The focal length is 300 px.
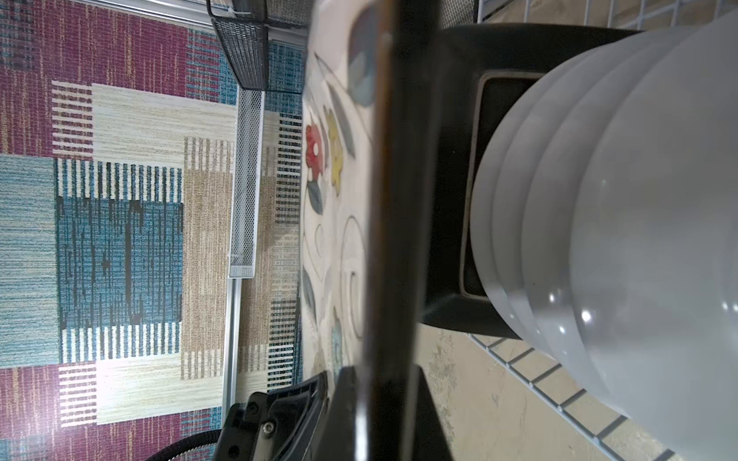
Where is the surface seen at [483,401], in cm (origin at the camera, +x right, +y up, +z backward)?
(17.3, -24.1, -46.5)

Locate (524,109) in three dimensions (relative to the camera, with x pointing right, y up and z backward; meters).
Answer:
(0.091, 0.067, -0.170)

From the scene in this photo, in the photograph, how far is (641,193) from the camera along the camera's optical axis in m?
0.109

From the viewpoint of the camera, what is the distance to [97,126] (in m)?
0.613

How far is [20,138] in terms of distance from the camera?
582 millimetres

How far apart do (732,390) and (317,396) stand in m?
0.183

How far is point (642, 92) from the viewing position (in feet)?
0.383

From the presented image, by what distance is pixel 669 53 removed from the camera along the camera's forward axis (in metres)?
0.123

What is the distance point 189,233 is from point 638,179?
77.2cm

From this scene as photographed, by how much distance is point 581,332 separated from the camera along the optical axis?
0.136 metres

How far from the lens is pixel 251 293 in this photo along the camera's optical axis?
760 millimetres

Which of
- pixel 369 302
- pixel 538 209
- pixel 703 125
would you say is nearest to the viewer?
pixel 369 302

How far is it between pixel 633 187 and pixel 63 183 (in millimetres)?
864

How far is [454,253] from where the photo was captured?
0.670 feet

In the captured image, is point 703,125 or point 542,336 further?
point 542,336

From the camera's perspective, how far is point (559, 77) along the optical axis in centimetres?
16.4

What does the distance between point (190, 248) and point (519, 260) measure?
0.721m

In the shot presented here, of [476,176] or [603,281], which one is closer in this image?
[603,281]

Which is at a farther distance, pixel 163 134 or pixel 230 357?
pixel 230 357

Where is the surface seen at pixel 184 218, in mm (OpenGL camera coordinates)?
(-407, 26, -687)

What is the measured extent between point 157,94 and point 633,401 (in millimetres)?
818

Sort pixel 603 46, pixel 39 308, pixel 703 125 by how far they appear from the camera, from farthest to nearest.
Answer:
pixel 39 308 → pixel 603 46 → pixel 703 125

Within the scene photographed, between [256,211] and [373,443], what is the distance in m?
0.676
